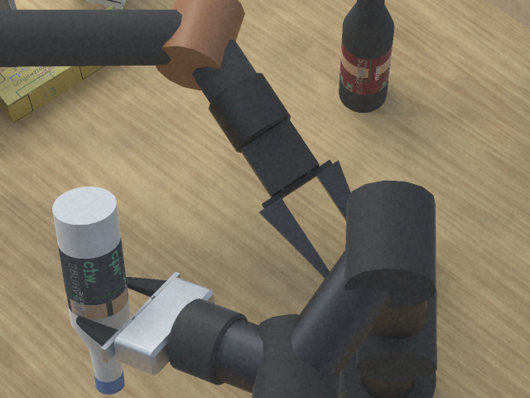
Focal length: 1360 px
1. Distance of the spot at (x=20, y=337) from the lens?
A: 7.4 ft
B: 5.0 ft
B
2. depth of the bottle seen at (x=93, y=271)
A: 7.7 ft
B: 4.2 ft
C: 14.2 ft
D: 26.2 ft
B
3. does the camera sit more than 7 ft from the spot at (x=198, y=354)
A: Yes
B: No
B
4. Is the spot at (x=209, y=43) more distant from the camera than 10 ft?
A: Yes
B: No
B
5. What's the range from the camera to the spot at (x=380, y=327)?
A: 20.1 ft
B: 9.2 ft
C: 2.0 ft
D: 4.2 ft
D
6. What depth does the camera see the spot at (x=20, y=58) at?
A: 2.7 ft
B: 4.6 ft
B
7. How far back from the lens is the spot at (x=398, y=397)?
A: 9.7 ft
B: 4.8 ft
B
8. Range to the spot at (x=234, y=1)?
A: 10.3 ft
B: 4.8 ft
B
